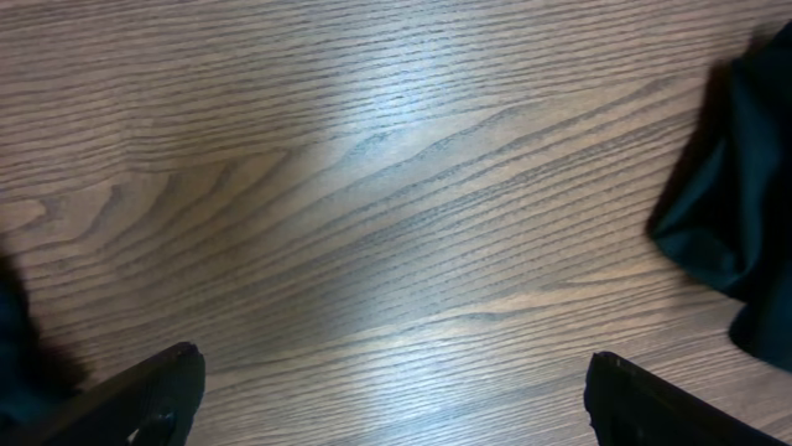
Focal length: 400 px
<question>Looking at this frame, how far are the fingertips from the cloth at [722, 231]?</question>
<answer>~10.7in</answer>
